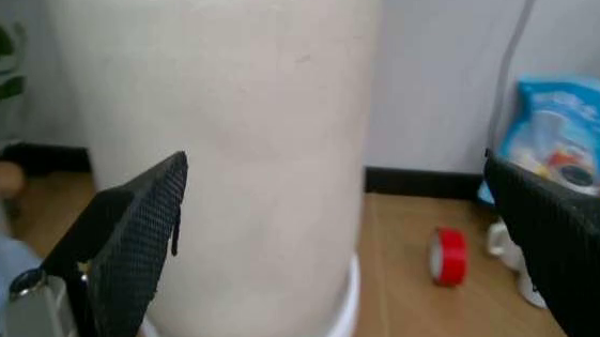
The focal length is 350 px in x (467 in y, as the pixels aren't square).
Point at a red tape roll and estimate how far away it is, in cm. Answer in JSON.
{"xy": [448, 257], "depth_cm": 69.1}
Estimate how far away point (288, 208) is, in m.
0.380
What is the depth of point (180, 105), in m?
0.315
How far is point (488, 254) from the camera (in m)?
0.799
